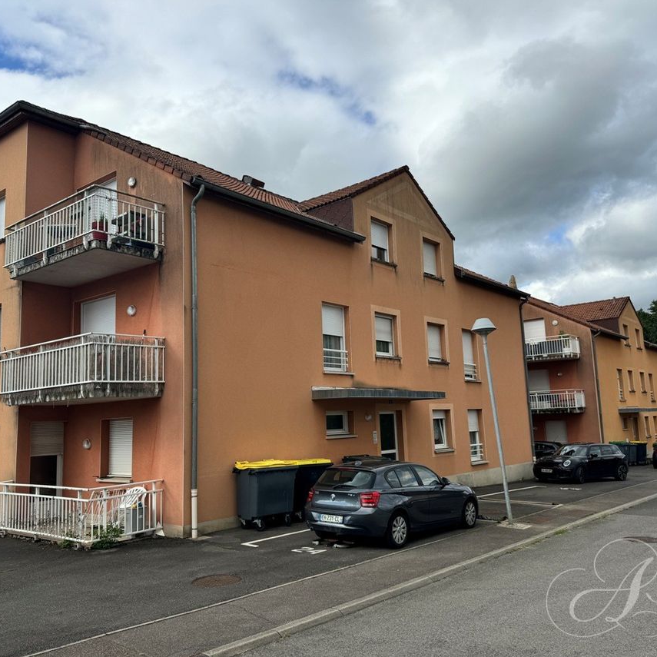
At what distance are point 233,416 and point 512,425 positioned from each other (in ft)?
42.4

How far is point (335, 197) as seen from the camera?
686 inches

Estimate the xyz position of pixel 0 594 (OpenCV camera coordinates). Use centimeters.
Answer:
(-415, 336, 773)

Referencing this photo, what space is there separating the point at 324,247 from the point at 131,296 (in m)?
5.02

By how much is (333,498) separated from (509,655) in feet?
16.7

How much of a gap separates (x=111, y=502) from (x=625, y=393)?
3283 centimetres

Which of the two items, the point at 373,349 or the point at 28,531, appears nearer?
the point at 28,531

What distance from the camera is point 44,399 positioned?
12.2 m

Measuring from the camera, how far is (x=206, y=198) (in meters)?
12.7

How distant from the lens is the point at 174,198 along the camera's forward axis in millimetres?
12468

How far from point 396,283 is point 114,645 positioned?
13.6 meters

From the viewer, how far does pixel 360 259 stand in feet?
55.0

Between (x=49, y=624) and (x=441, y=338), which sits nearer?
(x=49, y=624)

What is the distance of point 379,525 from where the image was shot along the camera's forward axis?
9527mm

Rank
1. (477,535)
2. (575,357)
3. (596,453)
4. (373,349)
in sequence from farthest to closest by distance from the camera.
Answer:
(575,357)
(596,453)
(373,349)
(477,535)

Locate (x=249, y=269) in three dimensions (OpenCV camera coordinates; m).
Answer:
(-1.74, -1.30, 13.48)

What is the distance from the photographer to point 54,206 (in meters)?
13.2

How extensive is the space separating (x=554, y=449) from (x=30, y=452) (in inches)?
824

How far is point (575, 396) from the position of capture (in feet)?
103

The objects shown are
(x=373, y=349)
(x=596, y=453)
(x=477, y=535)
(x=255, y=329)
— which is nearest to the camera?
(x=477, y=535)

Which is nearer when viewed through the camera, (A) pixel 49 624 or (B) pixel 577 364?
(A) pixel 49 624

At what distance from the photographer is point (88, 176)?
14941 millimetres

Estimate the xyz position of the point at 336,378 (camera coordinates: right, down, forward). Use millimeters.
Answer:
(193, 1253, 15358)
